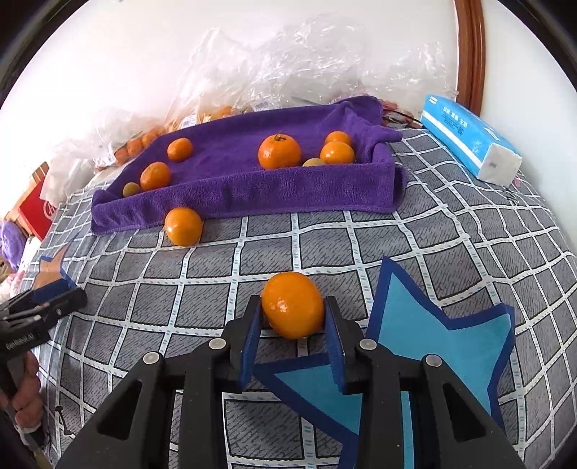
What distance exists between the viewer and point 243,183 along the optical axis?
0.17 metres

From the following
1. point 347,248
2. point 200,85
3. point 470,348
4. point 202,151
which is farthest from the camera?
point 200,85

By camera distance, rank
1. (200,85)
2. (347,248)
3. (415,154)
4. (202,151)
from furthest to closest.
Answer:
(200,85)
(202,151)
(415,154)
(347,248)

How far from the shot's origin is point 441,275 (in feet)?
0.41

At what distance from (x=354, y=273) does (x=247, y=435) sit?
0.11 metres

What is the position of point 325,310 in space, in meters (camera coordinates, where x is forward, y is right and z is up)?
(0.107, 0.016, -0.032)

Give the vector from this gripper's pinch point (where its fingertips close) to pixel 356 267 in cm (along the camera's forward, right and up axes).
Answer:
(1.2, 4.0, 2.2)

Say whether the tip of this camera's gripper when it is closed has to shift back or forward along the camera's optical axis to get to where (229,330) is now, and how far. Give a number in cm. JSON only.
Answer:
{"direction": "back", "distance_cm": 4.5}

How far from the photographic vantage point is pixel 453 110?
0.20m

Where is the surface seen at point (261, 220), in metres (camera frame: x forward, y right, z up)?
(0.184, -0.026, 0.021)

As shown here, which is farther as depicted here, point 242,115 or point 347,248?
point 242,115

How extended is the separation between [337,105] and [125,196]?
0.33m

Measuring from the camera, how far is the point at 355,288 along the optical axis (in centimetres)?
13.2

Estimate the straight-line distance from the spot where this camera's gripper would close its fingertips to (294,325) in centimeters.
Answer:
2.9

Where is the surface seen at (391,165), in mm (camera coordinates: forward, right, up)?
(158, 79, 65)

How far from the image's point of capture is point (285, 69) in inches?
11.11

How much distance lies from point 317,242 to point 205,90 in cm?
40.9

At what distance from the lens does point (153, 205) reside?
0.18 metres

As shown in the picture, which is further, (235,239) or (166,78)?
(166,78)

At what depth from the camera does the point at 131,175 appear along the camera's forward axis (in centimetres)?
24.4

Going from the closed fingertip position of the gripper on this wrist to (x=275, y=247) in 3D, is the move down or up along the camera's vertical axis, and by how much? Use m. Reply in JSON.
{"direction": "up", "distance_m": 0.036}

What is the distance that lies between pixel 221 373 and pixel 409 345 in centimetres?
9.6

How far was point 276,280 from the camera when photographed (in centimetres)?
11.3

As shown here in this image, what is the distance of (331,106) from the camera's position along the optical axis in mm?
288

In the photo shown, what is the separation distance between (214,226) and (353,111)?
262 mm

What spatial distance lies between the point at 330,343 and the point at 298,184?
121mm

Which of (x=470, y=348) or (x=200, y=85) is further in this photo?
(x=200, y=85)
